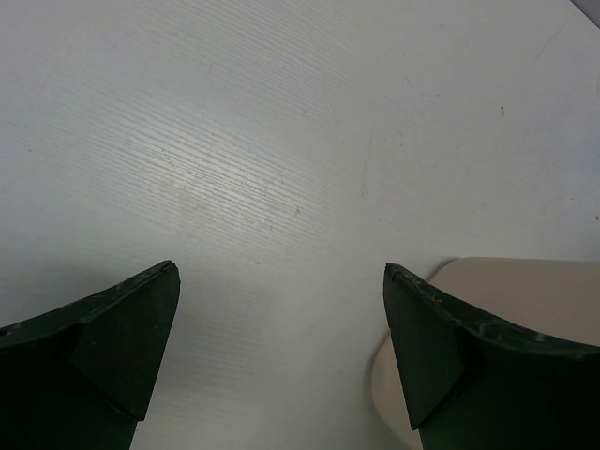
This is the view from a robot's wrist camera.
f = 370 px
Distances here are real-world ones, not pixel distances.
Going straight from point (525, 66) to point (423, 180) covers 19.3 centimetres.
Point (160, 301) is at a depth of 13.0 centimetres.
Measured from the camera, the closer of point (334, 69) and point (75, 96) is point (75, 96).
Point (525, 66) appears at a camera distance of 39.7 centimetres.
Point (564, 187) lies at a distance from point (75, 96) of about 50.0 centimetres.
